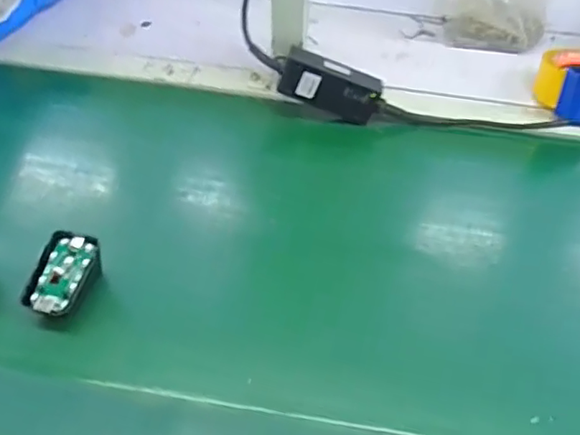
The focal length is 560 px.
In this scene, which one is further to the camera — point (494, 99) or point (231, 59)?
point (231, 59)

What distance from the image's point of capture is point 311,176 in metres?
0.738

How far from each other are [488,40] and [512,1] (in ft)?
0.197

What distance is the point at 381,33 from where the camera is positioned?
0.812 metres

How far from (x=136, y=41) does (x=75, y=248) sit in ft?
1.410

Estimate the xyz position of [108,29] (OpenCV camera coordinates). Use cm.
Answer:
(-26.1, -27.1, 82.1)

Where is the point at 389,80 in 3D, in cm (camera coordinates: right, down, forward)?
(13.5, -18.6, 75.8)

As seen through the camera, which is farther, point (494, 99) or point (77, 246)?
point (494, 99)

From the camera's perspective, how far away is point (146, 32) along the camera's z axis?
817 mm

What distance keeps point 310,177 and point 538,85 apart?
1.036 ft

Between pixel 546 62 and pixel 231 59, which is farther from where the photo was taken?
pixel 231 59

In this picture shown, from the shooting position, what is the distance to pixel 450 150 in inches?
28.74

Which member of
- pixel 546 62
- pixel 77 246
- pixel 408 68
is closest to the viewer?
pixel 77 246

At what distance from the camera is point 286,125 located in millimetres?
707

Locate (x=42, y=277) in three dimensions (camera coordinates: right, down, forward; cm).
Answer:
(-19.8, 4.8, 46.1)

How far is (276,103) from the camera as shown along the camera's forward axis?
2.291 ft

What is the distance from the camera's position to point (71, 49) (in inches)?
29.93

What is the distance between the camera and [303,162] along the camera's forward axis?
0.730 metres

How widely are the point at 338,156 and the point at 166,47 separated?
0.297 meters

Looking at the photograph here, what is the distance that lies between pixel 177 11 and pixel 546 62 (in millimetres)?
543

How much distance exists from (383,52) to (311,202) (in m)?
0.237

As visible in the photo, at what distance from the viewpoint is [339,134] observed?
2.366ft

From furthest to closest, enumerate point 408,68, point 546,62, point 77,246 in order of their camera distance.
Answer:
point 408,68 > point 546,62 > point 77,246
